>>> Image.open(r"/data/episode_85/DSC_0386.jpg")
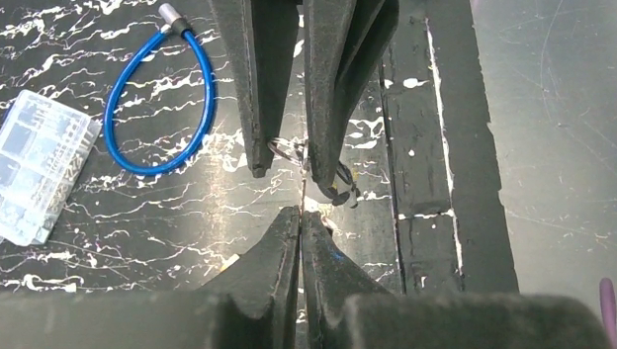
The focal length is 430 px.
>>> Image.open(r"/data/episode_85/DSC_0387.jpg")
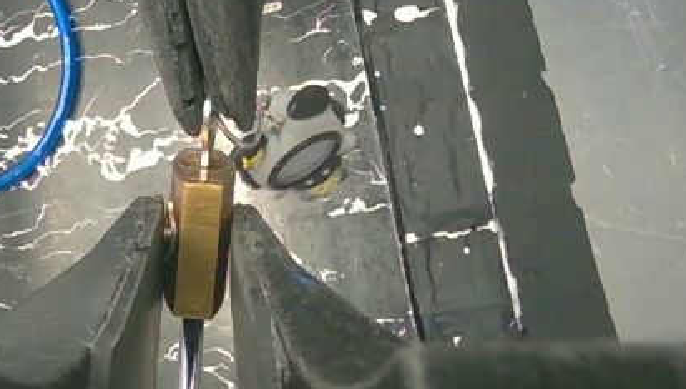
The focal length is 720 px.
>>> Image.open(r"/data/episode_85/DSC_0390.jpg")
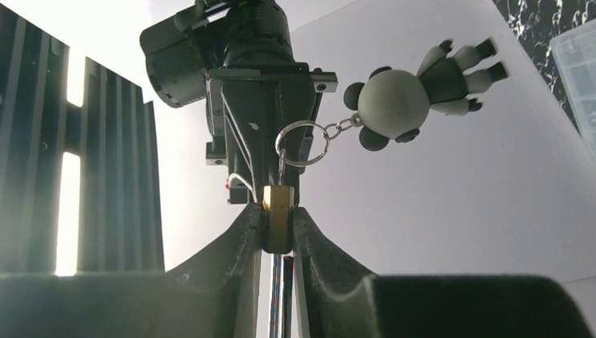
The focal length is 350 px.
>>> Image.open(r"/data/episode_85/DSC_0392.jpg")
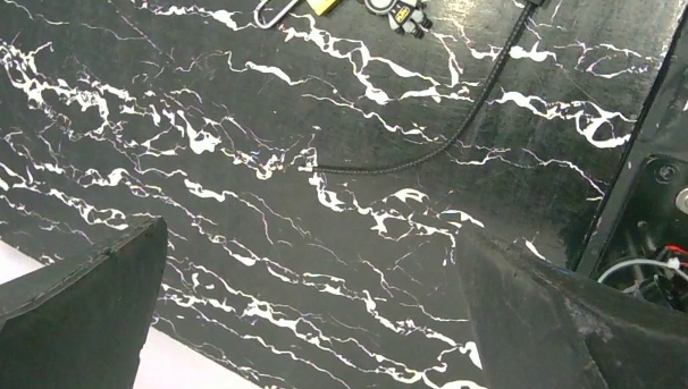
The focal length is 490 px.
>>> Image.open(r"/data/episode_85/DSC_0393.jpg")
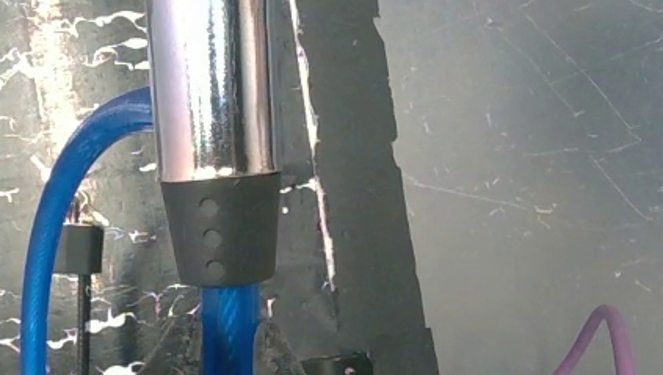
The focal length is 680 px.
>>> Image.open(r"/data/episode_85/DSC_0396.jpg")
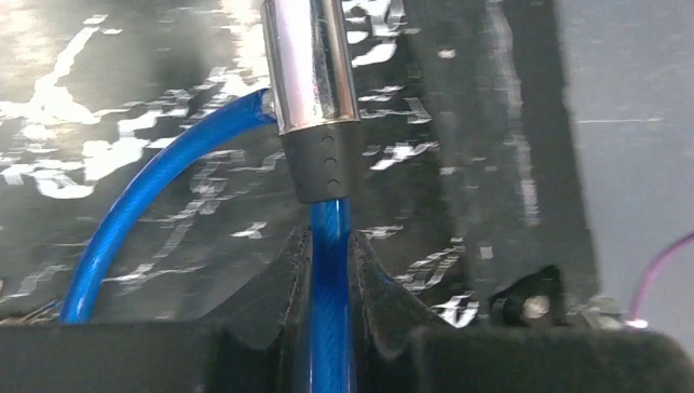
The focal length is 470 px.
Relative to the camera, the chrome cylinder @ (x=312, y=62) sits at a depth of 12 cm.
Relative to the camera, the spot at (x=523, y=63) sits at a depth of 32 cm.
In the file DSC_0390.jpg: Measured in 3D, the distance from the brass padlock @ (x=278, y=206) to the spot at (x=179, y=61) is 20 cm.
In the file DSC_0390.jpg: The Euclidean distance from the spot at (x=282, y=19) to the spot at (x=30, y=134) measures 256 cm.
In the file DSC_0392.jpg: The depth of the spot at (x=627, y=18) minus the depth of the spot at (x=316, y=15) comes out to -8 cm.
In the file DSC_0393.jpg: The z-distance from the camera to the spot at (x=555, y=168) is 47 cm.
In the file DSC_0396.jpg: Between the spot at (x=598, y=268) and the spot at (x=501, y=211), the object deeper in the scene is the spot at (x=598, y=268).
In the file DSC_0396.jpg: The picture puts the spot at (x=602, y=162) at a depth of 38 cm.
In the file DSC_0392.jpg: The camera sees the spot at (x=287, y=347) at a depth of 52 cm.
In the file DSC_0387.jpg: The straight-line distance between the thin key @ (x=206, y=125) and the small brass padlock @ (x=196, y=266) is 3 cm.
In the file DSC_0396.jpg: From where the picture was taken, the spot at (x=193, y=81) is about 24 cm away.
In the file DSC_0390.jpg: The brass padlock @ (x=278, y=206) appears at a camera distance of 13 cm.
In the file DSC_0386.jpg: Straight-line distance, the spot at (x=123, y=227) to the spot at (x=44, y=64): 32 cm.
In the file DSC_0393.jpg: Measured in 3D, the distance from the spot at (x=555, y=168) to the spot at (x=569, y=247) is 5 cm.
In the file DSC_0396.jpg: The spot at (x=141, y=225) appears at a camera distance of 25 cm.
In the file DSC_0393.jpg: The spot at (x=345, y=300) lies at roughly 44 cm from the camera.
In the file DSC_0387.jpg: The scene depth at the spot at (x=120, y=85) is 56 cm.
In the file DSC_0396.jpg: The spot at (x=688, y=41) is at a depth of 39 cm.
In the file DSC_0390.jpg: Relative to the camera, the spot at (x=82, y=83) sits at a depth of 258 cm.
